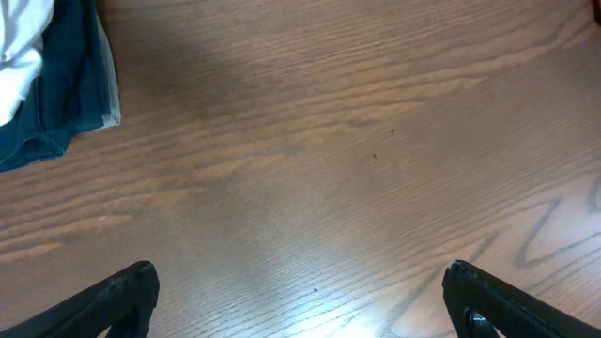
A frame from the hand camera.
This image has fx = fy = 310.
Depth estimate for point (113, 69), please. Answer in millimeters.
296 mm
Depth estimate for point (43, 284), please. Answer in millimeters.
267 mm
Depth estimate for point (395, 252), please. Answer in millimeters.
339 mm
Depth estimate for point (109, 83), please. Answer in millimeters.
287 mm
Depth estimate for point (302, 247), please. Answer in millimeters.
319 mm
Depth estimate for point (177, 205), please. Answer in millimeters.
299 mm
